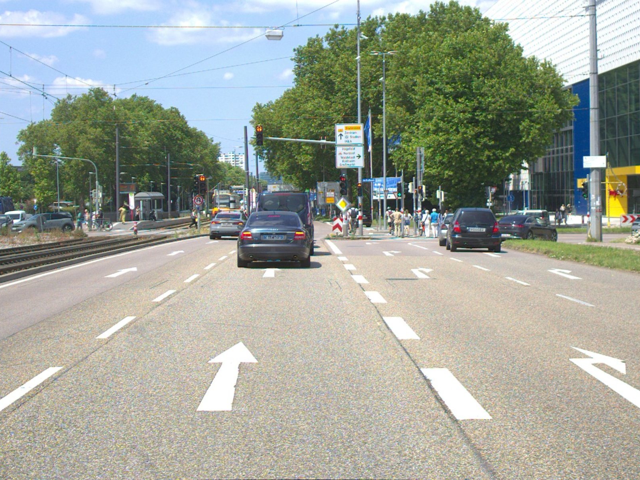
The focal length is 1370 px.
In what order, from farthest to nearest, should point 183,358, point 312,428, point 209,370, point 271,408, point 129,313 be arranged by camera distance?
1. point 129,313
2. point 183,358
3. point 209,370
4. point 271,408
5. point 312,428

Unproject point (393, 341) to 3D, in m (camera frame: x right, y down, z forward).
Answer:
(0.82, 1.12, 15.22)

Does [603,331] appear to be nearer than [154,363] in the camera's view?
No

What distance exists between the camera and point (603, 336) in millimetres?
16285

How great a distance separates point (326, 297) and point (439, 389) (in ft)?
37.4

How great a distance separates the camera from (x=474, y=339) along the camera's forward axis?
15674 mm

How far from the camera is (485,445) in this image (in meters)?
8.68

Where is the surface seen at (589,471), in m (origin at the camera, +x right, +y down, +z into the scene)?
(1.55, 1.32, 7.91)

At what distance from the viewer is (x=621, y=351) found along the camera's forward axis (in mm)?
14606

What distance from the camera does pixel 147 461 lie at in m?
8.15

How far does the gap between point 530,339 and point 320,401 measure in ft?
18.3

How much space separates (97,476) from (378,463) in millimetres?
1641

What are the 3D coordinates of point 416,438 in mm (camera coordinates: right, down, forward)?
(619, 1268, 8837)

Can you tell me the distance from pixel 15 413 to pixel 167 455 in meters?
2.02

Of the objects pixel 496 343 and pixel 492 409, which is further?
pixel 496 343

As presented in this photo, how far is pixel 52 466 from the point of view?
8069 millimetres

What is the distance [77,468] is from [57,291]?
1631 cm

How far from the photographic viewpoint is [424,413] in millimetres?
10008

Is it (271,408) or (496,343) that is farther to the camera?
(496,343)

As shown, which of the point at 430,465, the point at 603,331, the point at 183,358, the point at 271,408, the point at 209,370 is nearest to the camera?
the point at 430,465

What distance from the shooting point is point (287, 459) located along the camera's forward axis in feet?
26.9

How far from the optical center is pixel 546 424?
9495 millimetres

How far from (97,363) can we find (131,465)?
5.29 metres
